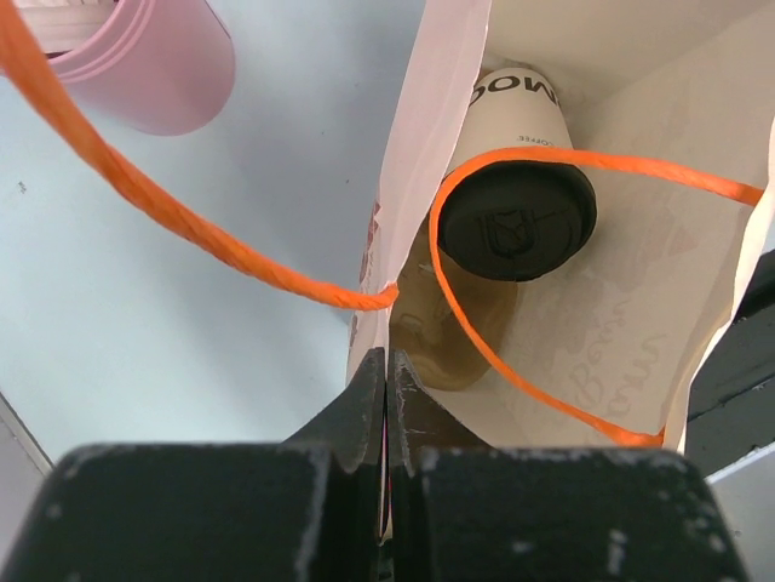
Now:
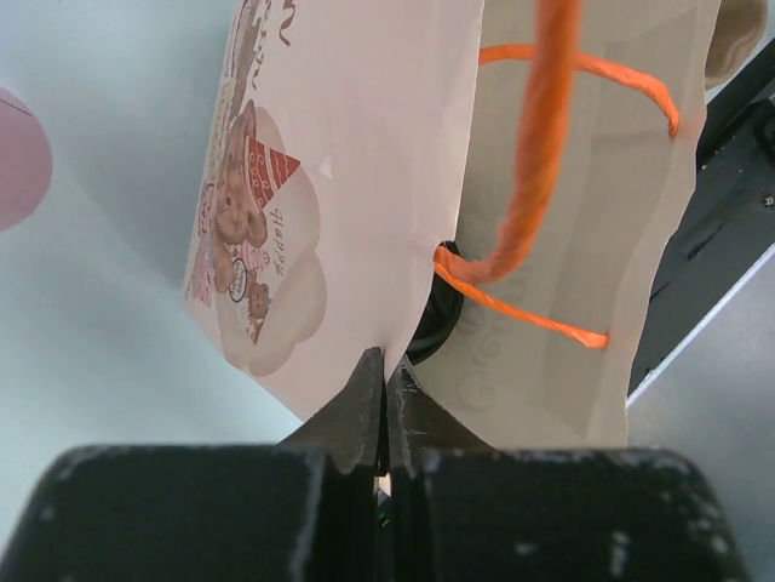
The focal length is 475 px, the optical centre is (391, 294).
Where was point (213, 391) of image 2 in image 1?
[311, 334]
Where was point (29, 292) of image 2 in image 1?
[179, 197]
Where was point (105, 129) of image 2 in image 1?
[286, 63]
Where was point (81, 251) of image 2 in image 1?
[233, 171]
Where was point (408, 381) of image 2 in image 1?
on the gripper
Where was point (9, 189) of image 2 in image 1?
[195, 97]
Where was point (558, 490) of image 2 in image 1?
on the gripper
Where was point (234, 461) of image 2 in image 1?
on the gripper
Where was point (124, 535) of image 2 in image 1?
on the gripper
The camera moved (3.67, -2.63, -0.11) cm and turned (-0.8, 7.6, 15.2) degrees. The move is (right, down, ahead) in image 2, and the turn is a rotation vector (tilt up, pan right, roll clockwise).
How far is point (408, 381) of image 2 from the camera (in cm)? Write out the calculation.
In image 1: it moves with the camera, so can't triangulate
Estimated depth ~ 11.0 cm
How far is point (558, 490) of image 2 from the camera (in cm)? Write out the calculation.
In image 1: it moves with the camera, so can't triangulate
Estimated depth ~ 3.2 cm
